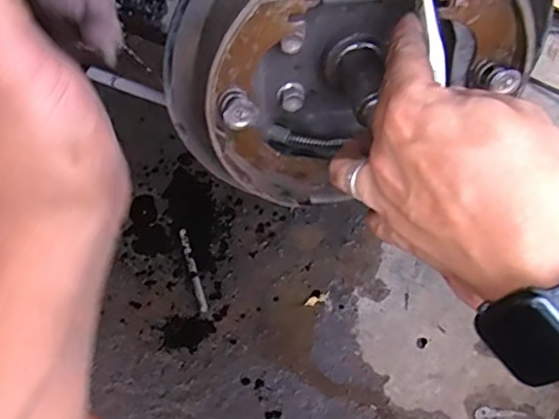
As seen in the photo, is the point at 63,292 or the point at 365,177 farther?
the point at 365,177

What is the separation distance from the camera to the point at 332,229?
34.89 inches

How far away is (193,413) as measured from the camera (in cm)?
72.6

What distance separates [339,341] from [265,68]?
0.51m

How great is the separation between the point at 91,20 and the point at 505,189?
168 mm

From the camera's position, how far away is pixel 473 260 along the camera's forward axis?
9.20 inches

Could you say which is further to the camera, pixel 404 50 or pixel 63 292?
pixel 404 50

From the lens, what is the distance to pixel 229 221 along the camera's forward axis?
2.950 feet

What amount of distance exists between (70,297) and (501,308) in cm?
16.2

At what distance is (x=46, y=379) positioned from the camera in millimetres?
208

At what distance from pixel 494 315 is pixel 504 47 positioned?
19.1 cm

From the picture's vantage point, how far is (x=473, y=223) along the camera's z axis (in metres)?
0.23

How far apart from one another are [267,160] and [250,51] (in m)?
0.09

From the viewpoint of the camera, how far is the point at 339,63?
348mm

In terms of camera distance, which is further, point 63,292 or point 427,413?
point 427,413

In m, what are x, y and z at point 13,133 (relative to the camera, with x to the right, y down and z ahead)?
(-0.078, -0.022, 0.171)

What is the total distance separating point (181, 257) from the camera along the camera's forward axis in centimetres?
86.4

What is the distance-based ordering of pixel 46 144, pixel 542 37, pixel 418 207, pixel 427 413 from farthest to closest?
pixel 427 413
pixel 542 37
pixel 418 207
pixel 46 144

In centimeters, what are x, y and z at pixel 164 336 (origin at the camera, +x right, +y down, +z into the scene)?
(-15.8, 17.6, 79.2)

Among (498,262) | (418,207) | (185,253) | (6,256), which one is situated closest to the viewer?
(6,256)

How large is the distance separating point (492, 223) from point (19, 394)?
0.19 meters

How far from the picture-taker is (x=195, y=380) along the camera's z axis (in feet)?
2.47

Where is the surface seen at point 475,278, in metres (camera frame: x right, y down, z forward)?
(0.082, 0.029, 0.237)
